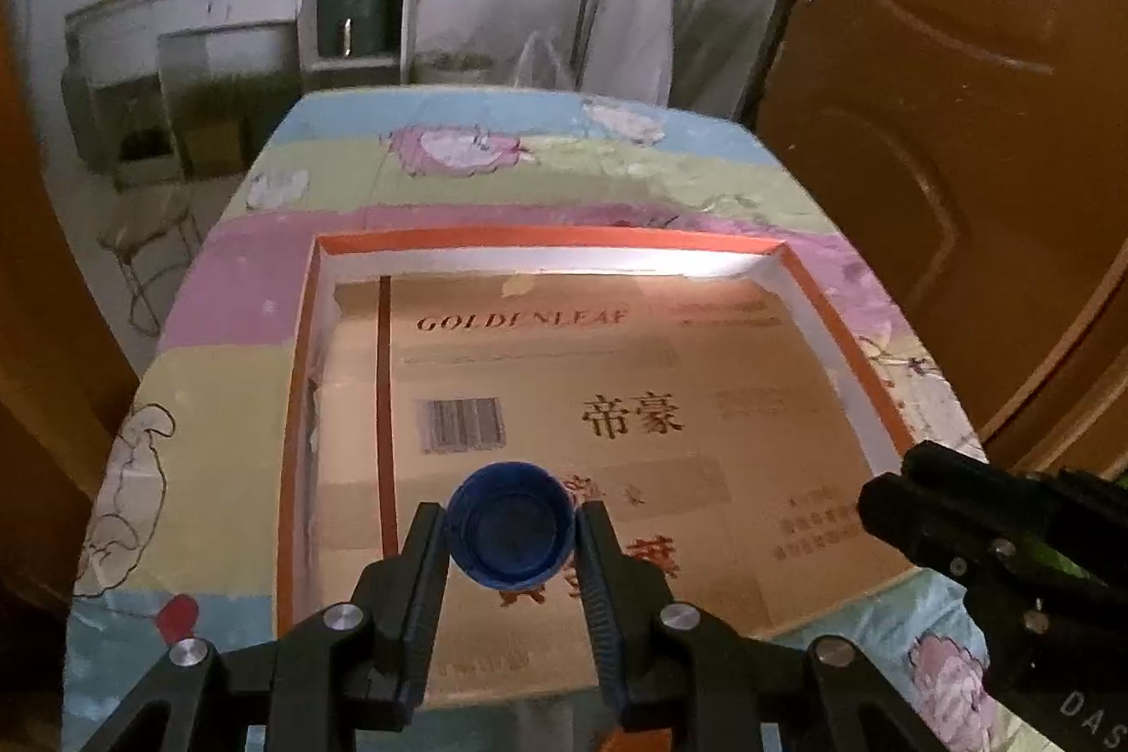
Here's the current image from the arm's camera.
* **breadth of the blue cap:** 29 millimeters.
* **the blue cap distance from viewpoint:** 115 millimeters.
